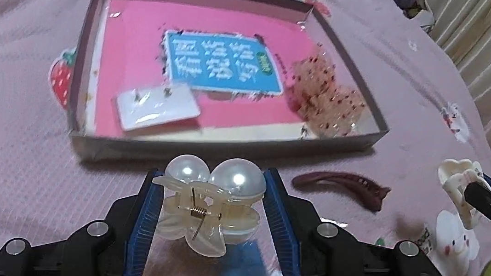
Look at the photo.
the dark red hair clip depth estimate = 0.234 meters
the white earring card tip-to-tip length = 0.066 meters
nearest to cam (the blue packet|the shallow box) = the blue packet
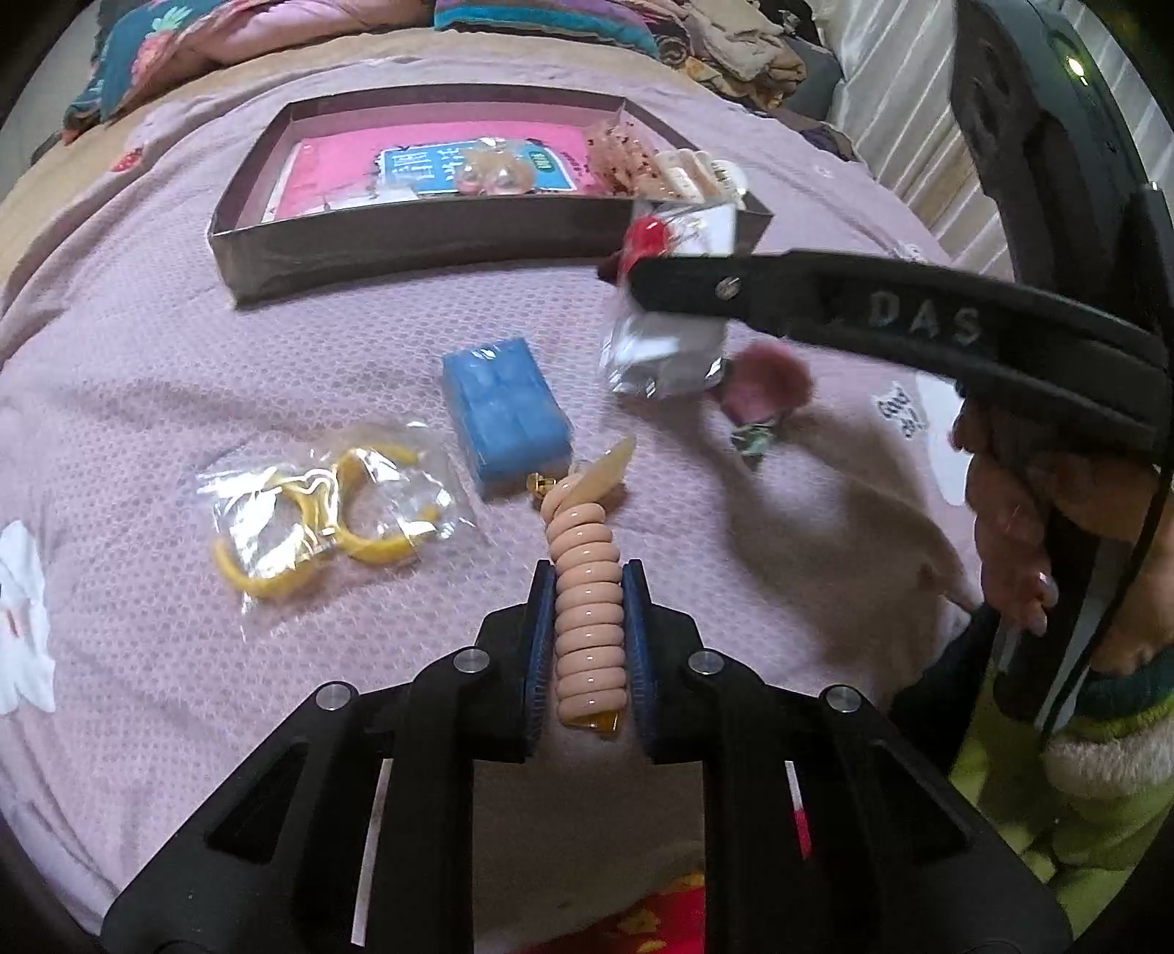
the blue box depth estimate = 0.131 meters
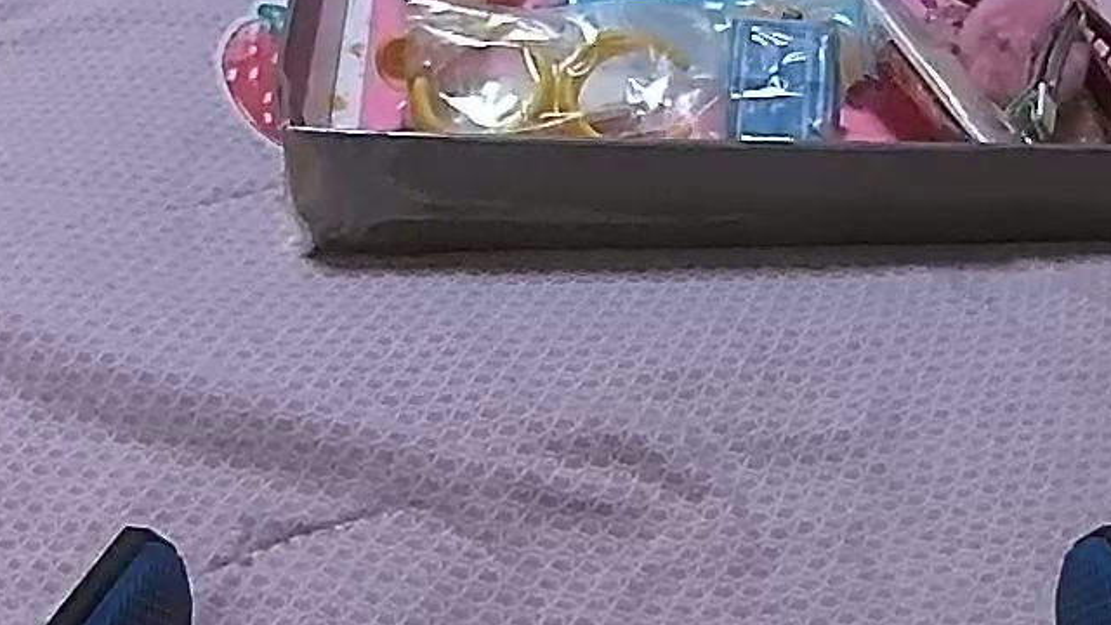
the small blue packet depth estimate = 0.281 meters
